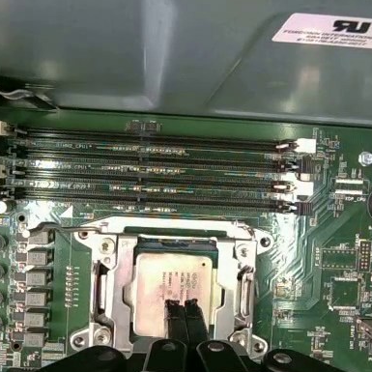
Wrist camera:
Input: how far the dull silver-grey square cpu near (179, 280) from the motherboard near (338, 270)
Report lengths in mm. Roughly is fine. Say it as you would aloud.
Output: Eighty-seven millimetres.
Input: How far is the dull silver-grey square cpu near (179, 280) from where the picture was taken (mm)? Roughly is fine. Say it as you would aloud.
Output: One hundred ninety-four millimetres.
Input: Estimate the distance between the camera and the motherboard near (338, 270). Report lengths in mm. Roughly is fine. Say it as you would aloud.
Output: Two hundred eleven millimetres.
Input: how far apart the surface at (81, 318) and the surface at (321, 263)
Report lengths in mm. Roughly is fine. Say it as you would aloud.
Output: One hundred thirty-one millimetres.
Input: I'd like to know the distance between the surface at (265, 150) and the surface at (345, 159). Report lengths in mm. Roughly is fine. Say it as you would aloud.
Output: Forty-five millimetres.
